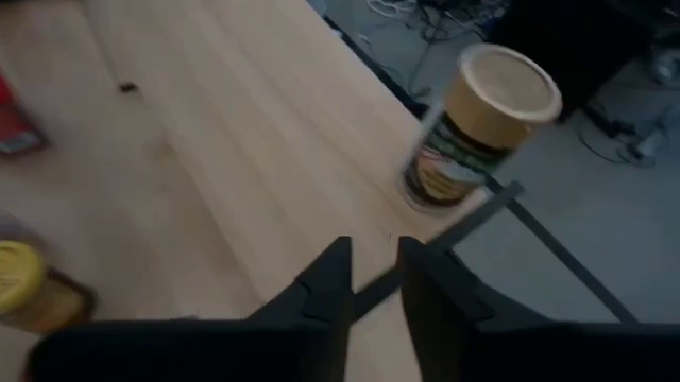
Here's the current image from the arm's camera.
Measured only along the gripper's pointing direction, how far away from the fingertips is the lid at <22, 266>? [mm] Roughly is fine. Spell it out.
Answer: ninety-nine millimetres
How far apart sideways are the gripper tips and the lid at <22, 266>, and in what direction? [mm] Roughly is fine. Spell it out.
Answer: two hundred twenty-four millimetres to the left
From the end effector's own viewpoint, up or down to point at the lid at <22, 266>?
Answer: down
